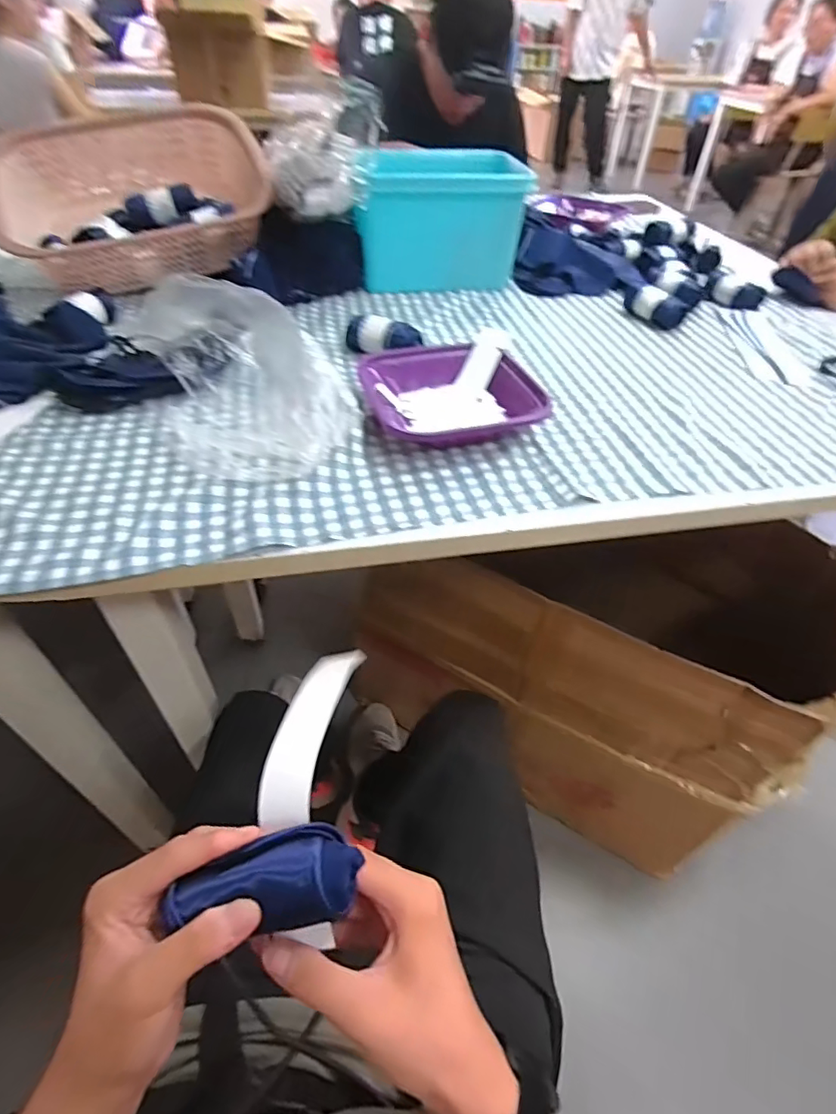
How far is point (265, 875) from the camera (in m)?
0.27
